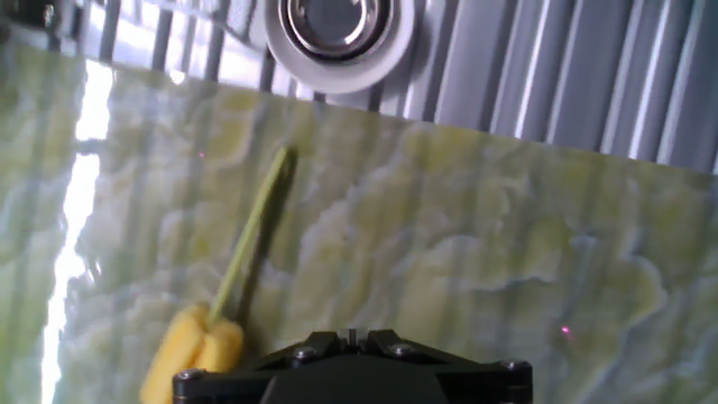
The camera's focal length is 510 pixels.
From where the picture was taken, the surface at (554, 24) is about 34.6 centimeters away.
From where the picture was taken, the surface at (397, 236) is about 36.0 centimeters away.
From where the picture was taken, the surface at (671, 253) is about 34.9 centimeters away.
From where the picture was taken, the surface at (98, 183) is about 37.1 centimeters away.
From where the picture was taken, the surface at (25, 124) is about 37.2 centimeters away.
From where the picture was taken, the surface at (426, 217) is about 35.8 centimeters away.
